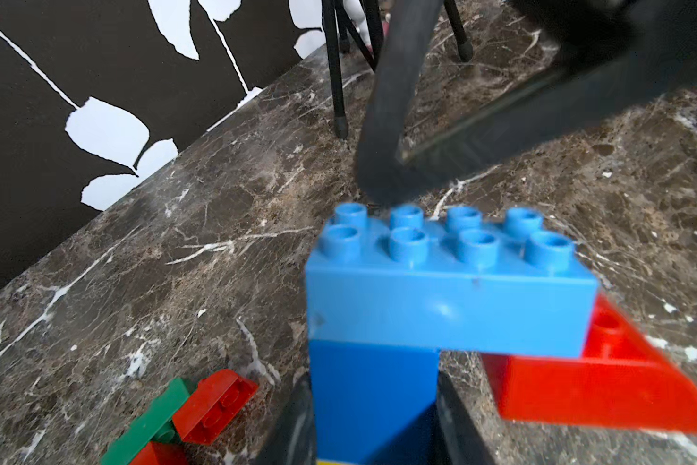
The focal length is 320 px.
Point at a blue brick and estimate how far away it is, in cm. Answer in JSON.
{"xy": [375, 384], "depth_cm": 7.7}
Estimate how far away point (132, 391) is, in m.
0.270
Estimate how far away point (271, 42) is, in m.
0.537
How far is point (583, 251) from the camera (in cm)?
25.1
